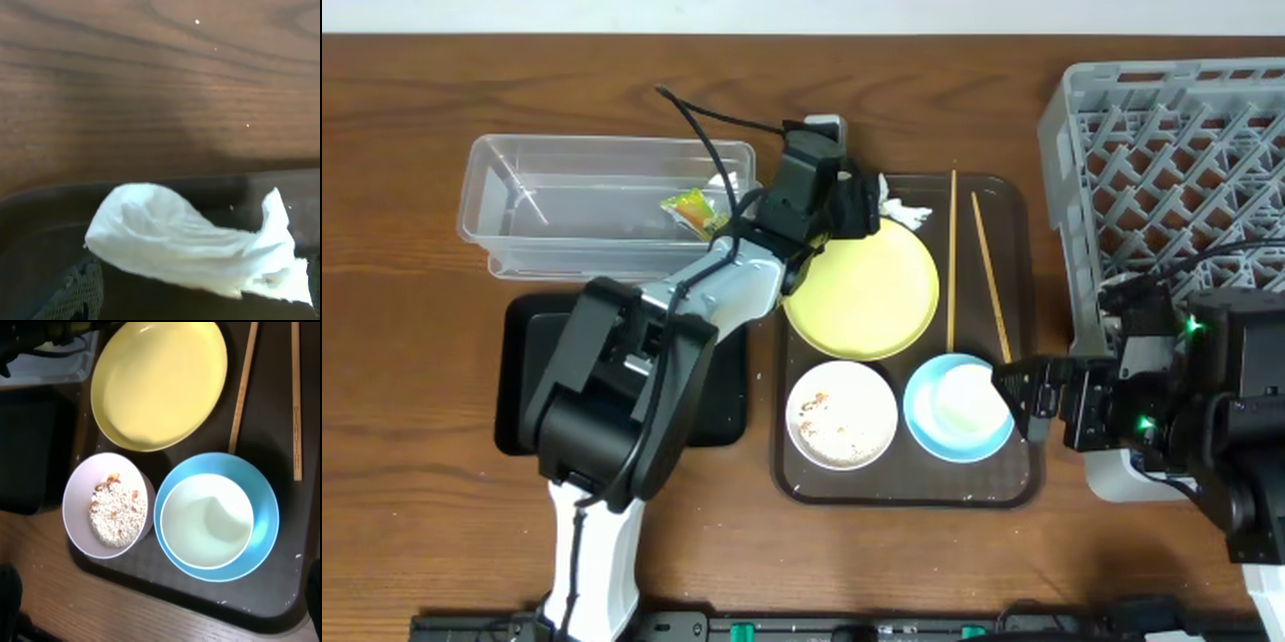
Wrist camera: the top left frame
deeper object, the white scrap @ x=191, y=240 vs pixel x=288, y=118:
pixel x=288, y=118
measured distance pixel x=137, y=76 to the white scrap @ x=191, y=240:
90 millimeters
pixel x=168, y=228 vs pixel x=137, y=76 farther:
pixel x=137, y=76
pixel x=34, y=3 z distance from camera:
168 millimeters
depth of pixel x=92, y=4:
177 millimeters
